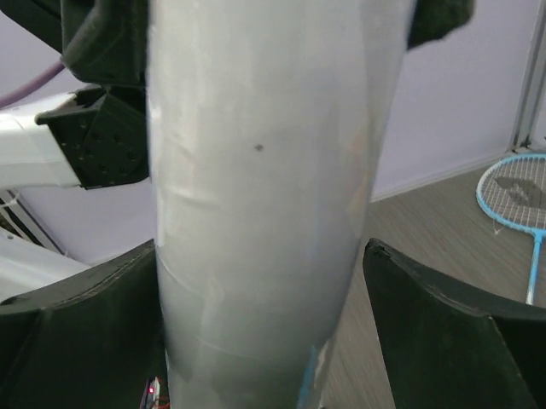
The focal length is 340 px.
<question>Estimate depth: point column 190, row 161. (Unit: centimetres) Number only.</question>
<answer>8.0</answer>
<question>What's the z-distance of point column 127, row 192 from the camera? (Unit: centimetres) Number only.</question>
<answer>63.5</answer>
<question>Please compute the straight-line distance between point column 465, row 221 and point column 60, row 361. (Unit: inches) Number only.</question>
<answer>24.3</answer>
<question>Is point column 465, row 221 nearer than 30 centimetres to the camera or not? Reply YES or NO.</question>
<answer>NO</answer>
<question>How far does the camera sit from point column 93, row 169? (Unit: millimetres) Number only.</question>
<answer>236</answer>
